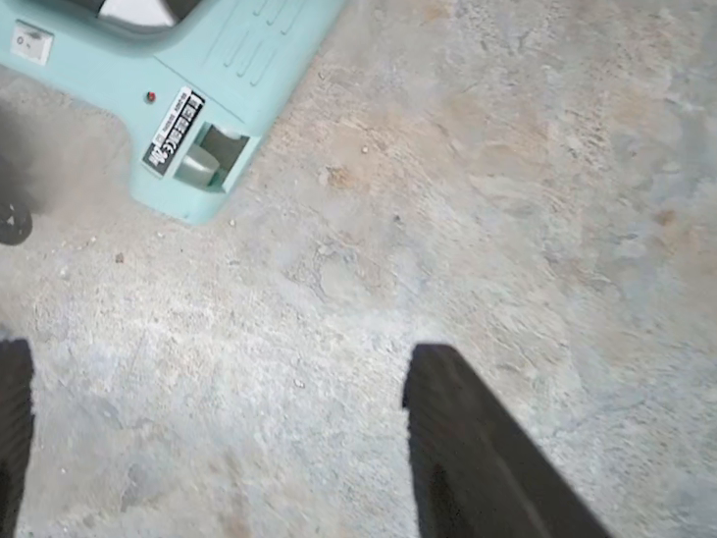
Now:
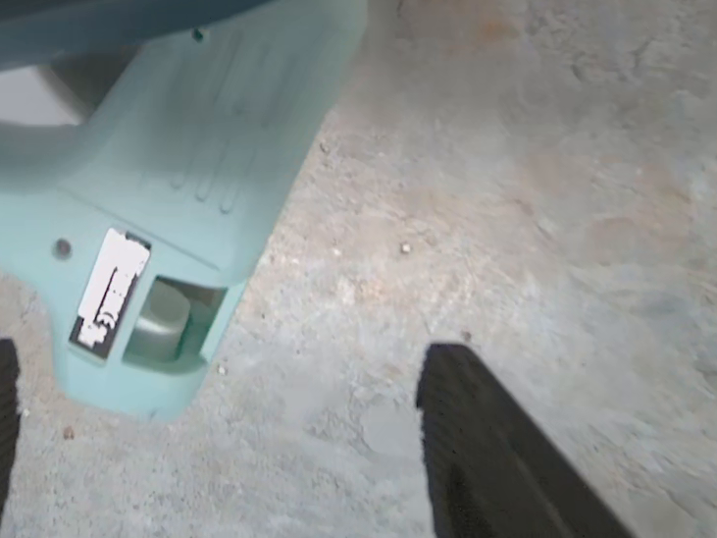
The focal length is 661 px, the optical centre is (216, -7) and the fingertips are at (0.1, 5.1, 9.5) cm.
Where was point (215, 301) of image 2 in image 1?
[239, 147]
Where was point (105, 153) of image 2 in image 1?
[186, 40]
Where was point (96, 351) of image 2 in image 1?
[158, 169]
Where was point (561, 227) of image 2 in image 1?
[465, 147]
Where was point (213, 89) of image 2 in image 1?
[257, 8]
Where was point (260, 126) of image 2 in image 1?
[282, 34]
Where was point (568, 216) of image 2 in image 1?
[470, 140]
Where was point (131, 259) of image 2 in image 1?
[191, 108]
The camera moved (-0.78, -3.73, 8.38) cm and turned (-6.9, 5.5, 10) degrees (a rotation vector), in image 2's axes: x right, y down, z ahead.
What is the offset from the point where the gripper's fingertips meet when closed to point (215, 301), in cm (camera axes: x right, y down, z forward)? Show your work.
Match in image 1: (239, 147)
Lens distortion: small
Without the rotation = (239, 147) rotated by (6.9, -5.5, -10) degrees = (195, 65)
Parallax in y = 65 - 301 = -236 px
Pixels from centre = 65 - (-7) = 72 px
Depth = (focal length * move down - pixels from centre * move ahead) / parallax = (661 * (-3.73) - 72 * 8.38) / (-236) = (-2465.53 - 603.36) / (-236) = -3068.89 / (-236) = 13.0 cm
Right of the camera ≈ 0.0 cm
Down from the camera ≈ 5.6 cm
From the fingertips = (right, down, depth) - fingertips = (0.0, 5.6, 13.0) - (0.1, 5.1, 9.5) = (-0.1, 0.5, 3.5) cm
Between the fingers? no
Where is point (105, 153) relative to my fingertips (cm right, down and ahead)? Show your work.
Match in image 1: (186, 40)
Lens distortion: small
Without the rotation = (186, 40) rotated by (6.9, -5.5, -10) degrees = (124, -29)
Parallax in y = -29 - 153 = -182 px
Pixels from centre = -29 - (-7) = -22 px
Depth = (focal length * move down - pixels from centre * move ahead) / parallax = (661 * (-3.73) - (-22) * 8.38) / (-182) = (-2465.53 - (-184.36)) / (-182) = -2281.17 / (-182) = 12.5 cm
Right of the camera ≈ -2.1 cm
Down from the camera ≈ 2.8 cm
From the fingertips = (right, down, depth) - fingertips = (-2.1, 2.8, 12.5) - (0.1, 5.1, 9.5) = (-2.2, -2.3, 3.0) cm
Between the fingers? no
